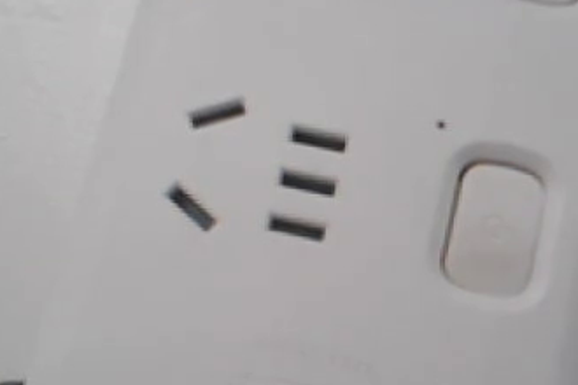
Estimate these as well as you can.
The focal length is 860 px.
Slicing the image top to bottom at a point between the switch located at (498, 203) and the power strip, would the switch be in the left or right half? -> Right.
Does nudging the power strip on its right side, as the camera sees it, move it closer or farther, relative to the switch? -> Farther.
